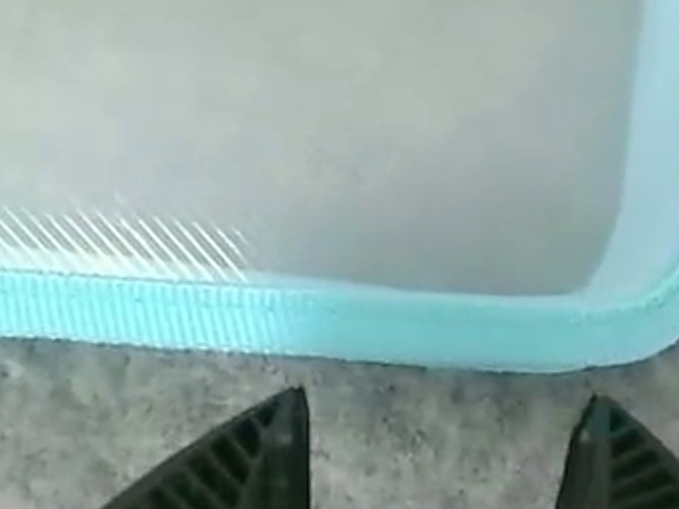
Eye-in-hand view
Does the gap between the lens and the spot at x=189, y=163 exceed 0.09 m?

Yes

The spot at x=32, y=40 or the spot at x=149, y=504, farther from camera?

spot at x=32, y=40

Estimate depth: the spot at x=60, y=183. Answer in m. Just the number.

0.159

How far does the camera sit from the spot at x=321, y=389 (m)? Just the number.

0.154

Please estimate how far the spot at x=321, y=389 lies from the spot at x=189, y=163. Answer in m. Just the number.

0.046

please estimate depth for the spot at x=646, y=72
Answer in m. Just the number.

0.154

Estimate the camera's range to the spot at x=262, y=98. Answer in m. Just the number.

0.158

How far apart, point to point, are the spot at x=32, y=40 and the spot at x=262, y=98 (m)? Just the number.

0.041

